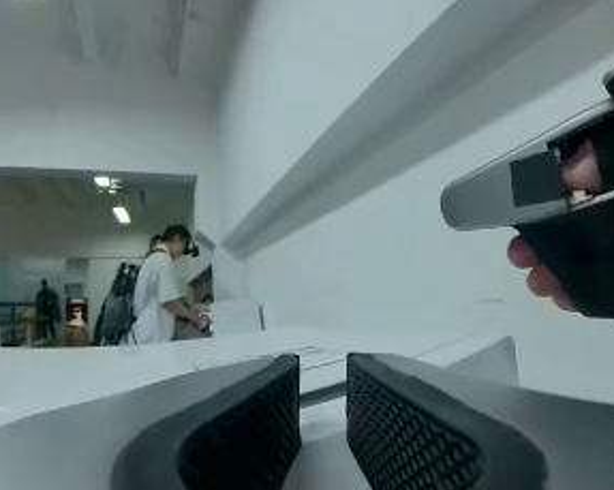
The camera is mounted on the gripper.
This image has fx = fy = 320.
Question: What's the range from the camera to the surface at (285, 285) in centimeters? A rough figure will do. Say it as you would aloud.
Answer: One hundred sixty-nine centimetres

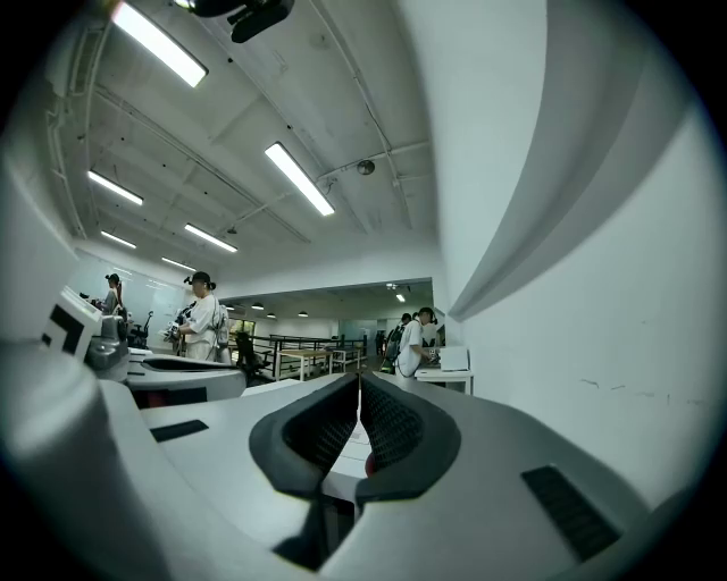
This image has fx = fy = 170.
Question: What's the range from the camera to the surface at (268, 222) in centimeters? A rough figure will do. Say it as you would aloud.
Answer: Three hundred thirty-five centimetres

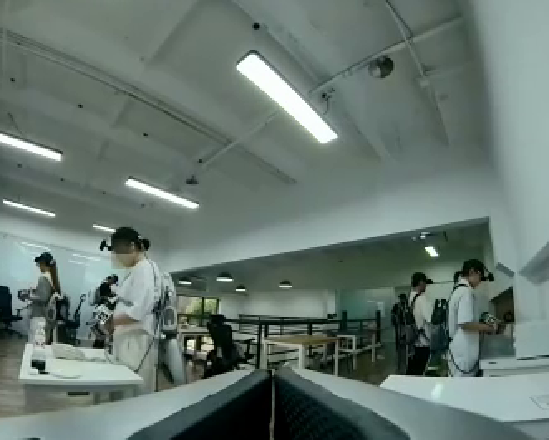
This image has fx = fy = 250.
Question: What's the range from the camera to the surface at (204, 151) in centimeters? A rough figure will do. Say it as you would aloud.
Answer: Three hundred eighty-five centimetres

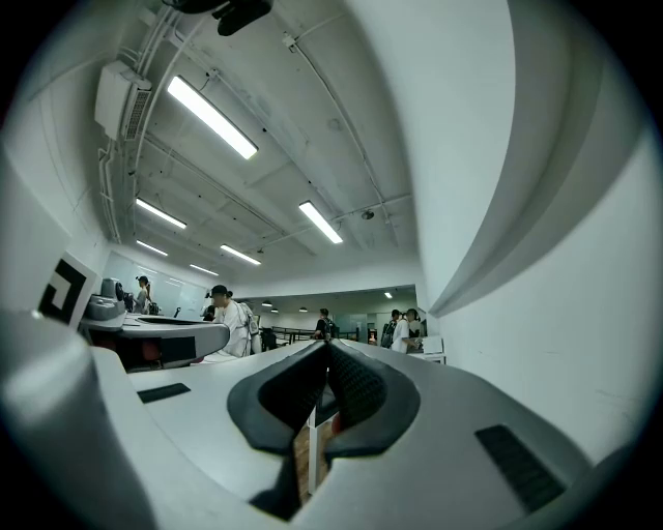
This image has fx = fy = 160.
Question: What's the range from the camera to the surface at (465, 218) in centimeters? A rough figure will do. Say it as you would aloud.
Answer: Fifty-one centimetres

